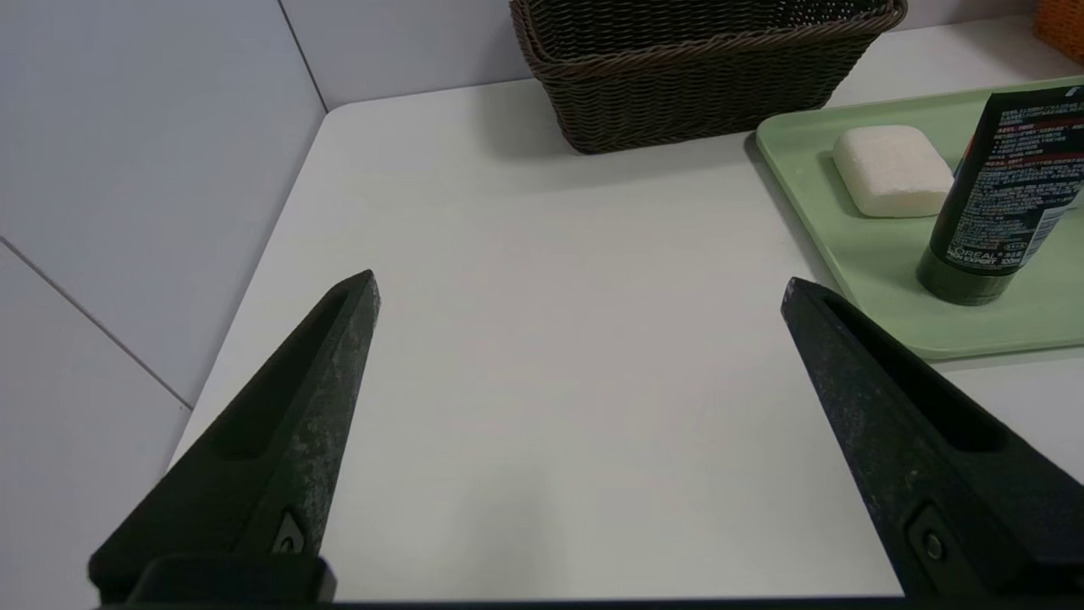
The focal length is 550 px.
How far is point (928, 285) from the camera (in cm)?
33.9
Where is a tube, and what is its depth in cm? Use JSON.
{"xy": [1014, 191], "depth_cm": 28.2}
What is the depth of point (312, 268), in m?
0.436
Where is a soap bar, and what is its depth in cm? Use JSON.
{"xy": [893, 168], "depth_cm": 38.5}
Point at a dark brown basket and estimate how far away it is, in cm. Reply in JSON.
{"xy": [660, 70], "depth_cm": 41.2}
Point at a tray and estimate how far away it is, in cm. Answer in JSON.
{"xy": [871, 246], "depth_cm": 37.3}
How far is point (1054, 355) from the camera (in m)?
0.303
